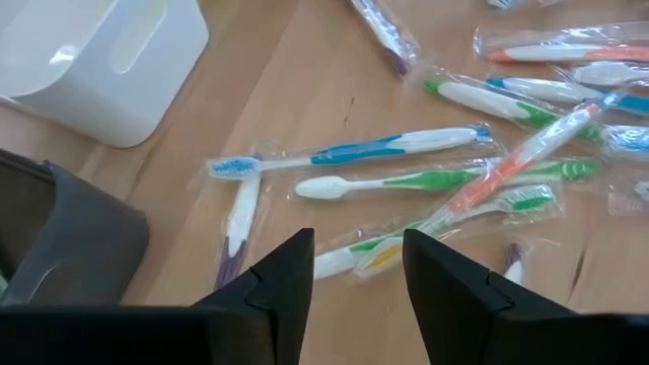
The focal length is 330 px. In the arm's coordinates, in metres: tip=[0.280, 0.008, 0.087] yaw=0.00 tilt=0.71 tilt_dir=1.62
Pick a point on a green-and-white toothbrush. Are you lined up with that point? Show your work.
Green-and-white toothbrush: at (326, 188)
Where the gripper would land if lowered vertically: (353, 271)
Error right in the image ≈ -0.015 m
Error up in the image ≈ 0.050 m
Image right, in the arm's axes = (cos(yaw), sin(yaw)) = (cos(0.00), sin(0.00)) = (1.000, 0.000)
Image up, in the arm's axes = (-sin(yaw), cos(yaw)) = (0.000, 1.000)
Move = error right × image right + error up × image up = -0.015 × (1.000, 0.000) + 0.050 × (0.000, 1.000) = (-0.015, 0.050) m
New position = tip + move = (0.280, 0.008) + (-0.015, 0.050) = (0.265, 0.058) m
Length of the move = √((-0.015)² + 0.050²) = 0.052 m
Lined up (within 0.02 m)? 0.052 ≥ 0.02, so no
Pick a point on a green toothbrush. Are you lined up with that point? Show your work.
Green toothbrush: at (477, 97)
Where the gripper would land if lowered vertically: (353, 271)
Error right in the image ≈ 0.087 m
Error up in the image ≈ 0.112 m
Image right, in the arm's axes = (cos(yaw), sin(yaw)) = (cos(0.00), sin(0.00)) = (1.000, 0.000)
Image up, in the arm's axes = (-sin(yaw), cos(yaw)) = (0.000, 1.000)
Move = error right × image right + error up × image up = 0.087 × (1.000, 0.000) + 0.112 × (0.000, 1.000) = (0.087, 0.112) m
New position = tip + move = (0.280, 0.008) + (0.087, 0.112) = (0.367, 0.120) m
Length of the move = √(0.087² + 0.112²) = 0.142 m
Lined up (within 0.02 m)? 0.142 ≥ 0.02, so no
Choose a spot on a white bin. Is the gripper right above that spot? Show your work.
White bin: at (99, 55)
Where the gripper would land if lowered vertically: (353, 271)
Error right in the image ≈ -0.135 m
Error up in the image ≈ 0.110 m
Image right, in the arm's axes = (cos(yaw), sin(yaw)) = (cos(0.00), sin(0.00)) = (1.000, 0.000)
Image up, in the arm's axes = (-sin(yaw), cos(yaw)) = (0.000, 1.000)
Move = error right × image right + error up × image up = -0.135 × (1.000, 0.000) + 0.110 × (0.000, 1.000) = (-0.135, 0.110) m
New position = tip + move = (0.280, 0.008) + (-0.135, 0.110) = (0.145, 0.118) m
Length of the move = √((-0.135)² + 0.110²) = 0.174 m
Lined up (within 0.02 m)? 0.174 ≥ 0.02, so no
